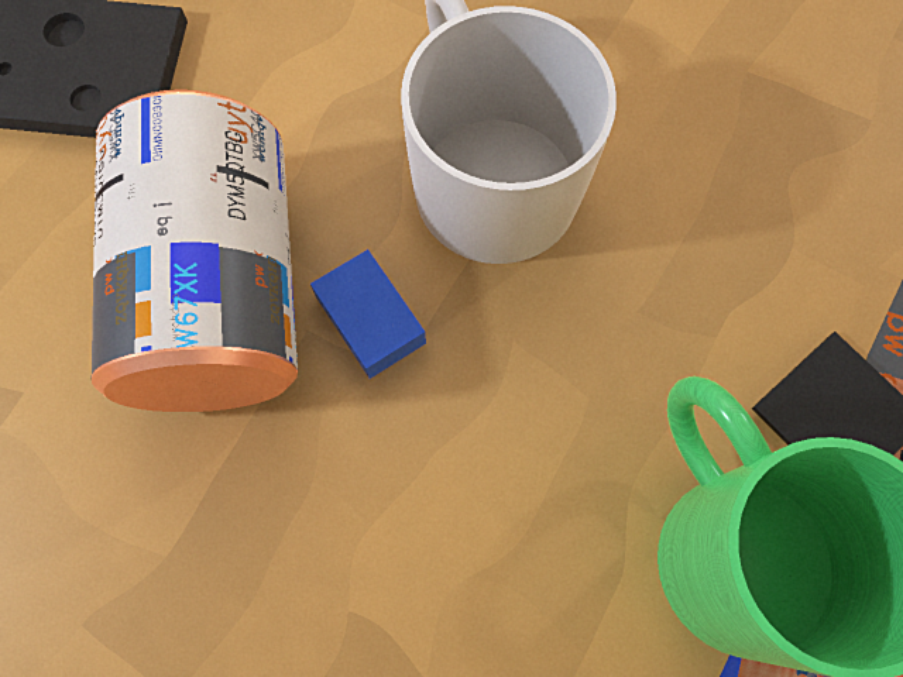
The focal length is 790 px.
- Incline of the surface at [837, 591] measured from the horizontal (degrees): 89
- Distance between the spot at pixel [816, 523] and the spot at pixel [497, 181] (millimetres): 199
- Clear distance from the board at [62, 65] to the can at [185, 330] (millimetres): 24
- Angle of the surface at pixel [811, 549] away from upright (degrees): 90
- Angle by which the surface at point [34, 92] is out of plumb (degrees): 90
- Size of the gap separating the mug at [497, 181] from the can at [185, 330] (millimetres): 52
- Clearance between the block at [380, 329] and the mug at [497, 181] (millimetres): 30
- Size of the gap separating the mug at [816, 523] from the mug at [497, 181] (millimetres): 82
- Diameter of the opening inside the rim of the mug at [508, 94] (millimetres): 76
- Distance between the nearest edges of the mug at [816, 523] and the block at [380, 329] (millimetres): 100
